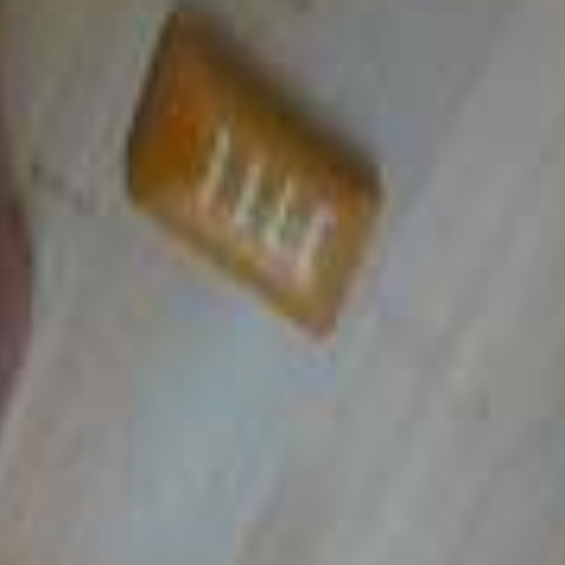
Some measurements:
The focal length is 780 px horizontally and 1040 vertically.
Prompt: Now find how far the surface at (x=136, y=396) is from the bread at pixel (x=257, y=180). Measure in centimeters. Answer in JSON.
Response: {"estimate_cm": 8.8}

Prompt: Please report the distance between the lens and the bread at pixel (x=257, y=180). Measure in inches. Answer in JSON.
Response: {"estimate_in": 11.5}

